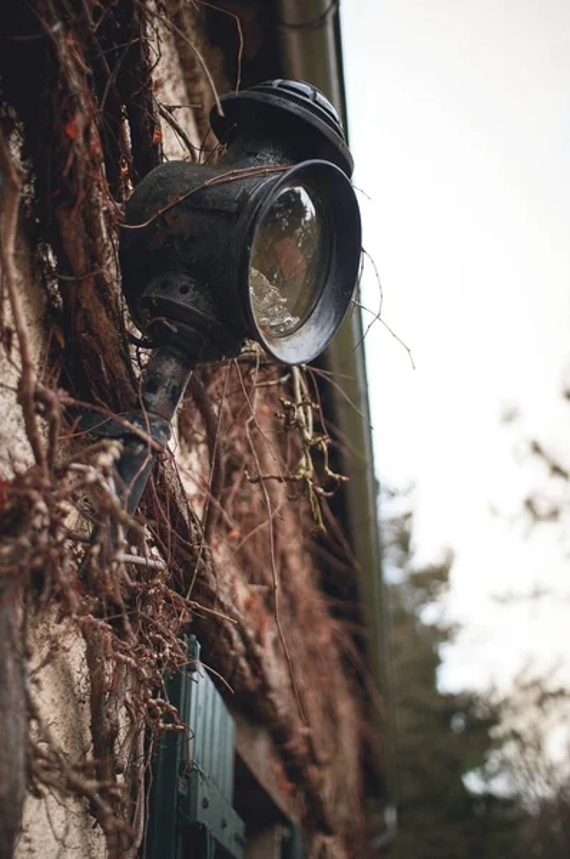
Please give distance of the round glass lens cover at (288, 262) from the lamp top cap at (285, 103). In the real scene, the round glass lens cover at (288, 262) and the lamp top cap at (285, 103) are separated by 13.5 cm, point to point.
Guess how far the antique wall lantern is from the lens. In this image, the depth of the antique wall lantern is roughly 99.1 cm.
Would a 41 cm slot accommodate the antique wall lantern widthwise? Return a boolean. true
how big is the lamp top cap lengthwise In the real world, the longest dimension of the lamp top cap is about 10.7 cm.
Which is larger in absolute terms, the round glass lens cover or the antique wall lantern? Size-wise, of the round glass lens cover and the antique wall lantern, the bigger one is the antique wall lantern.
